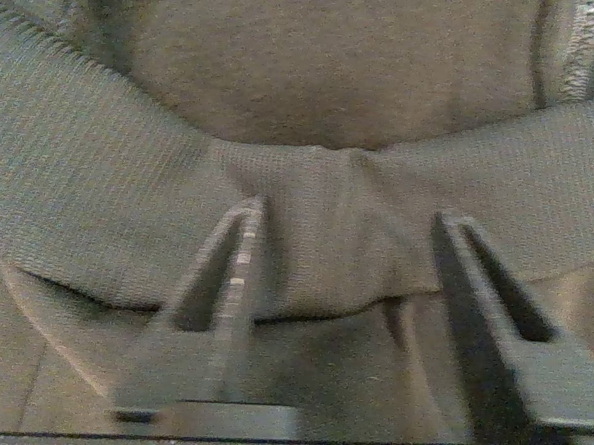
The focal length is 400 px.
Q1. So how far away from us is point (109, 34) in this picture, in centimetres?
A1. 15.7

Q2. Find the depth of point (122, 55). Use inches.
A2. 6.3

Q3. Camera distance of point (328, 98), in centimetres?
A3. 16.2

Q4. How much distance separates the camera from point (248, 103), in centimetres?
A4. 16.7

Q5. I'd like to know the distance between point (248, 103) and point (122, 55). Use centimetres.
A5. 5.1

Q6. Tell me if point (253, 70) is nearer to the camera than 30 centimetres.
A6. Yes

